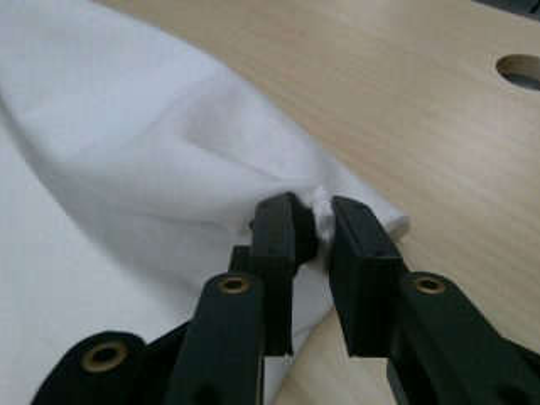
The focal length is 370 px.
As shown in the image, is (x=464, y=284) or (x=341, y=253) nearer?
(x=341, y=253)

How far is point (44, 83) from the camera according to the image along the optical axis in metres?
0.218

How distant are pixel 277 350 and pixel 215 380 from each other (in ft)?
0.093

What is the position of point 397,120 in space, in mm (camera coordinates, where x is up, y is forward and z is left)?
(56, 251, -88)

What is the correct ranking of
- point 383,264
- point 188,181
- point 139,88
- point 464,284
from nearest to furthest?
point 383,264 → point 188,181 → point 464,284 → point 139,88

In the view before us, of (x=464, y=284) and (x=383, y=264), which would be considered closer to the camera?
(x=383, y=264)

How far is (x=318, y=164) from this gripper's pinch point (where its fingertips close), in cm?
7.6

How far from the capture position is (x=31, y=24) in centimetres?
23.1

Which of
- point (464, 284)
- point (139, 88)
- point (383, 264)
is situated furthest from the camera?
point (139, 88)

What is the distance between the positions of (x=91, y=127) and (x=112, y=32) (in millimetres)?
77

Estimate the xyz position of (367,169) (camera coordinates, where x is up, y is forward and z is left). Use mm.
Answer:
(20, 225, -60)

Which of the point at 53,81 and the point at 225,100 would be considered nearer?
the point at 225,100

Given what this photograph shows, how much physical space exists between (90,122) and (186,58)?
6.7cm

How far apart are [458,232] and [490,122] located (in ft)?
0.331

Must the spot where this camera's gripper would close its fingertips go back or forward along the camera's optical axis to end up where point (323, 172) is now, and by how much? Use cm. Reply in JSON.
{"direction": "forward", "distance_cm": 7.0}

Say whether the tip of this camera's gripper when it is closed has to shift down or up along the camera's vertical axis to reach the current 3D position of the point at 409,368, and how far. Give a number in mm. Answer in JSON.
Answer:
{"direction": "down", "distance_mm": 25}

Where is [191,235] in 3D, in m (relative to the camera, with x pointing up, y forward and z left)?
(-0.017, 0.185, 0.039)

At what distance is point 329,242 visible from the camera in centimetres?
9.5

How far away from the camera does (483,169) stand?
0.728 feet

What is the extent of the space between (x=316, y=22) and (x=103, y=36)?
0.192 metres

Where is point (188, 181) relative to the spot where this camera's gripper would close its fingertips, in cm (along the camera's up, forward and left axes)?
(1.6, 4.4, 4.5)

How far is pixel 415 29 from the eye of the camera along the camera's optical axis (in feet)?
1.069

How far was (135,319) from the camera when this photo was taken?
6.84 inches

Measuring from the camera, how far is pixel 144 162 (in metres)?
0.166

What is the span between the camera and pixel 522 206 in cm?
20.4

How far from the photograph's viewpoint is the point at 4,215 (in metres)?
0.213

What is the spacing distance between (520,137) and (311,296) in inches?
7.26
